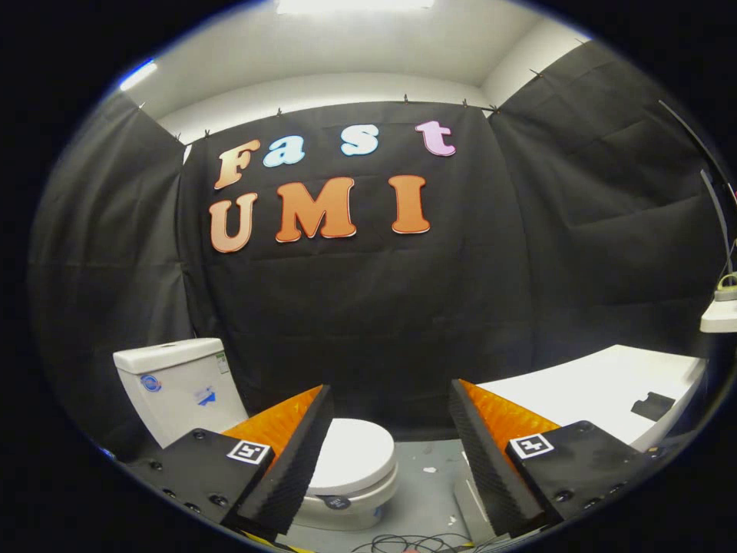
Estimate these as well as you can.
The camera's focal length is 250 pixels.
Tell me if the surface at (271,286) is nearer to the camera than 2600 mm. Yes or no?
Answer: yes
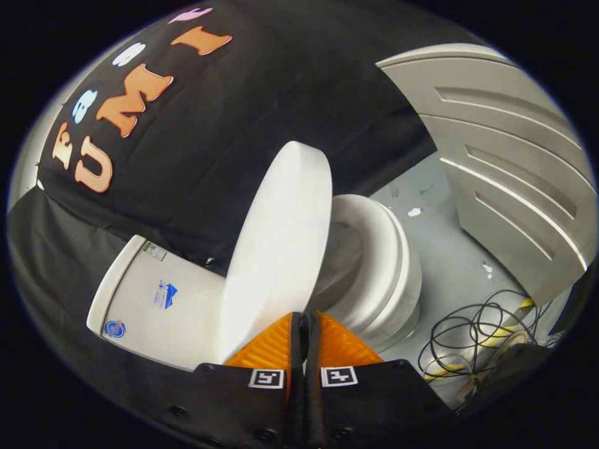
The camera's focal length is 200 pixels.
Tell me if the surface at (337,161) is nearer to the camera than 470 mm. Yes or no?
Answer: no
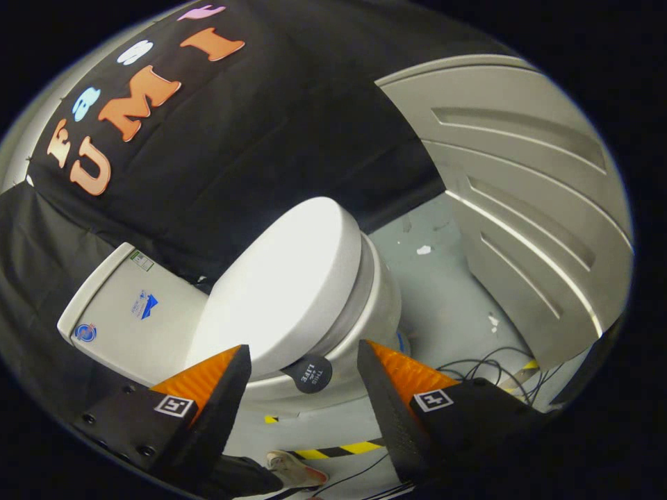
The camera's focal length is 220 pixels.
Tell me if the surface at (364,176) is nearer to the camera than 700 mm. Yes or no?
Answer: no
